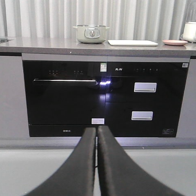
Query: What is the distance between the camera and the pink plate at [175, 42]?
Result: Maybe 1.60 metres.
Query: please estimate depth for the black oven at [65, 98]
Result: 1.50 metres, roughly.
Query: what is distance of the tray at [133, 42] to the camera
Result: I'd estimate 1.67 metres.
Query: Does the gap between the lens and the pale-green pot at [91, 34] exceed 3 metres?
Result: no
